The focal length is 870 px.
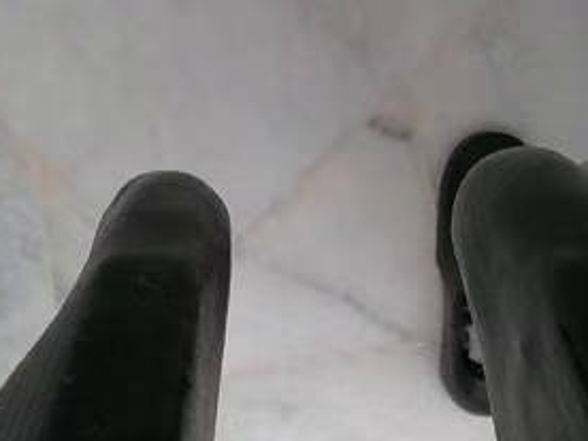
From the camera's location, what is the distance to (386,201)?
2.035 ft

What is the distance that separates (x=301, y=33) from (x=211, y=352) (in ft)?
1.810

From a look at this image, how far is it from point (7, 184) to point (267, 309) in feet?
0.702

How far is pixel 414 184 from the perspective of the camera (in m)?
0.617

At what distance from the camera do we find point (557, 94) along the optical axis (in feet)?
1.977

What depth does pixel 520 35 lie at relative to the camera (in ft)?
1.967

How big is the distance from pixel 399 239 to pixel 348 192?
0.049 metres

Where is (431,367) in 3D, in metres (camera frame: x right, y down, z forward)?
(0.099, 0.106, 0.633)

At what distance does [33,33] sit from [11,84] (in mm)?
41

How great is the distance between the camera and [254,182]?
2.056ft

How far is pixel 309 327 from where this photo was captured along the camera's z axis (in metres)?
0.636

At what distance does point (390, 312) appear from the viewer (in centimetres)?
63.0

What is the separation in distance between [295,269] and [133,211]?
1.784 feet

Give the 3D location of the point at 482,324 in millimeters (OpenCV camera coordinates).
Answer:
(21, 12, 98)

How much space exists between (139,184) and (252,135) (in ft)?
1.720

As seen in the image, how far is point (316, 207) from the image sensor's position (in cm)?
62.5

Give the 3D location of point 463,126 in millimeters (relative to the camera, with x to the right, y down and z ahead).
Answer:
(120, -66, 610)

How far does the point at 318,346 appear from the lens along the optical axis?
2.091ft
